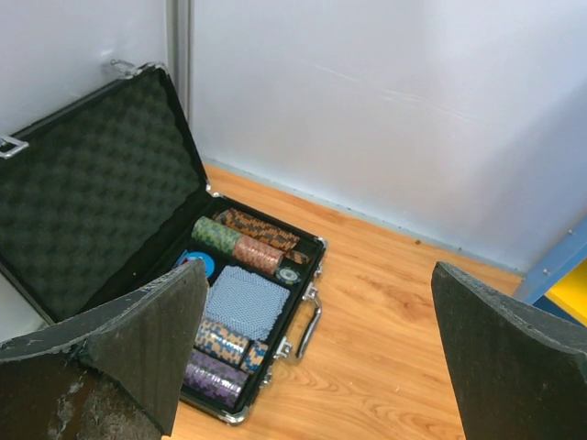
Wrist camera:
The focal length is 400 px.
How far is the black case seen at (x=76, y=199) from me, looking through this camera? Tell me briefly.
17.3 inches or so.

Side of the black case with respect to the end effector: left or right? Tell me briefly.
Left, that's it.

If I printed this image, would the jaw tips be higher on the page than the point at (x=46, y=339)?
Yes.

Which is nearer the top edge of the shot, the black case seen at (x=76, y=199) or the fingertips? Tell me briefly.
The black case seen at (x=76, y=199) is closer to the top edge than the fingertips.

